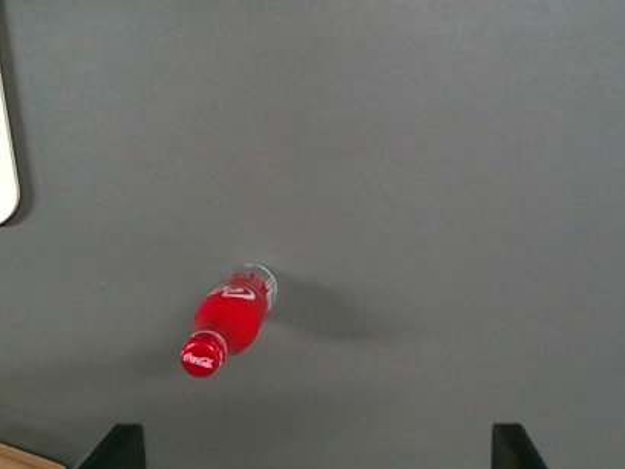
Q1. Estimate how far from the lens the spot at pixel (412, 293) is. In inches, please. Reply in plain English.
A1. Roughly 22.9 inches.

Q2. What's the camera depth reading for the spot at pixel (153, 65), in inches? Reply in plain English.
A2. Estimated at 22.2 inches.

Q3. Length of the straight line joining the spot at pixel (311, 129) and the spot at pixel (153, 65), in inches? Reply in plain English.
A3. It comes to 6.3 inches.

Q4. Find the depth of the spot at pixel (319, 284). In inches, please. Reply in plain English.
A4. The camera is 23.1 inches from the spot at pixel (319, 284).

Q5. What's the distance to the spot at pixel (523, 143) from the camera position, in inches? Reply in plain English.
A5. Maybe 21.7 inches.

